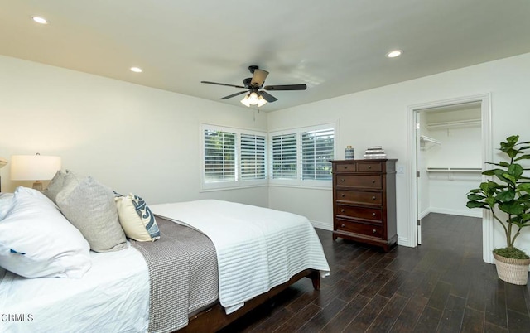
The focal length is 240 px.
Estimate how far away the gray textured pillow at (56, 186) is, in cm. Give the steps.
Edge pixels: (67, 169), (50, 199)
True span ~ 31.4 cm
Span in pixels = sqrt((67 - 50)**2 + (199 - 169)**2) = 34 px
Distance from the camera = focal length * true span / span in pixels = 240 * 31.4 / 34 = 221.6 cm
